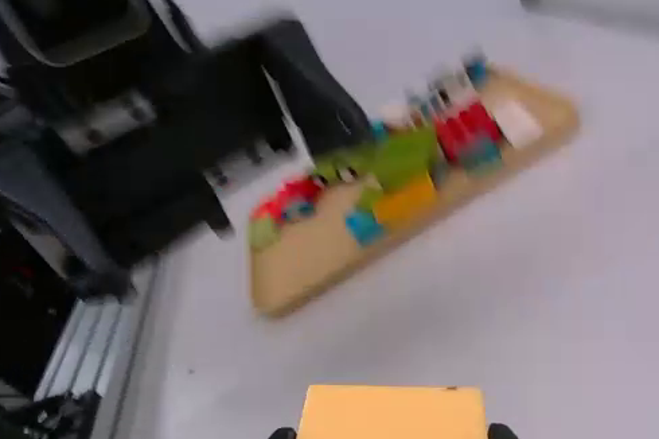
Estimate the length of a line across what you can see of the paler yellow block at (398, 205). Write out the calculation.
Actual span ~ 6.2 cm
Edges: (377, 217), (434, 186)
Span in pixels = sqrt((434 - 377)**2 + (217 - 186)**2) = 65 px
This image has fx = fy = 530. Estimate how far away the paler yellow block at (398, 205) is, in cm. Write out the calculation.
Depth = focal length * actual span / span in pixels = 530 * 6.2 / 65 = 50.6 cm
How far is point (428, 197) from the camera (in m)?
0.51
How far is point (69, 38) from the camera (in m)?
0.18
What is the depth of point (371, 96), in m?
0.82
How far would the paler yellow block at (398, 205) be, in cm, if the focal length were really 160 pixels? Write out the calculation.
Depth = focal length * actual span / span in pixels = 160 * 6.2 / 65 = 15.3 cm
